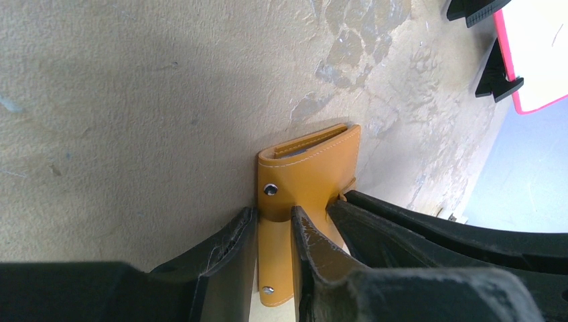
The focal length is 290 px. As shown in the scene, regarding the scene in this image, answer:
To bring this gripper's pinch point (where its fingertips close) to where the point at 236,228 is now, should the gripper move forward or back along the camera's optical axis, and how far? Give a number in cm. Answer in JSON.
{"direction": "back", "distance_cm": 4.3}

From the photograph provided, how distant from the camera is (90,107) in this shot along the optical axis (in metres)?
0.09

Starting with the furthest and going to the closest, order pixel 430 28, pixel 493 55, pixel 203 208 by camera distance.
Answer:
pixel 493 55 > pixel 430 28 > pixel 203 208

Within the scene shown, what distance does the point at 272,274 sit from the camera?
175 mm

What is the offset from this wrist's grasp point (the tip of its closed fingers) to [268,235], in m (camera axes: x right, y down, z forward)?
(-0.004, 0.015, 0.013)

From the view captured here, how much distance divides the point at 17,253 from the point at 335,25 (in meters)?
0.15

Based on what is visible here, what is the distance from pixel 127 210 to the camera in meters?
0.11

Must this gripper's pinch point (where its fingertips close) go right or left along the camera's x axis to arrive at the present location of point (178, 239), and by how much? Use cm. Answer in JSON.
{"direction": "left", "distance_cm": 4.1}

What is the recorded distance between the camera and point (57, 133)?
8.3 centimetres

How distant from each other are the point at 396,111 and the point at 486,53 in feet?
0.63

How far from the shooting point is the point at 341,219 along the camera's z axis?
174 mm

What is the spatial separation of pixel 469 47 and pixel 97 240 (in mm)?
335

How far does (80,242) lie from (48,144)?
0.121 ft

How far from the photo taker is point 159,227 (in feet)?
0.39

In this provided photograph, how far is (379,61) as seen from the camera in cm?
18.2

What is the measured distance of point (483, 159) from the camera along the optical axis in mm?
560

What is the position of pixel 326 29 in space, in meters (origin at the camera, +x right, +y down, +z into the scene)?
(0.019, -0.065, 0.140)

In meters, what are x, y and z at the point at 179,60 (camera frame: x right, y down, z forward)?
(-0.037, -0.036, 0.098)

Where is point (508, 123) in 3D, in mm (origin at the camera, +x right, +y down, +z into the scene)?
(432, -79, 560)

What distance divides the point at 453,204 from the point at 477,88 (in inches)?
10.60

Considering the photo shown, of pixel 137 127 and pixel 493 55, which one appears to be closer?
pixel 137 127

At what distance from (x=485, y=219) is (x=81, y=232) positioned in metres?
0.72

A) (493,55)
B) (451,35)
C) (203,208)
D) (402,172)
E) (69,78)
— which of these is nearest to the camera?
(69,78)

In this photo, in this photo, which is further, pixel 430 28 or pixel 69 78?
pixel 430 28

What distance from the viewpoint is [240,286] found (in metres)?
0.09

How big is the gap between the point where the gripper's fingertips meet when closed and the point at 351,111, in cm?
8.2

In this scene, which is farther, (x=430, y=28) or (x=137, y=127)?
(x=430, y=28)
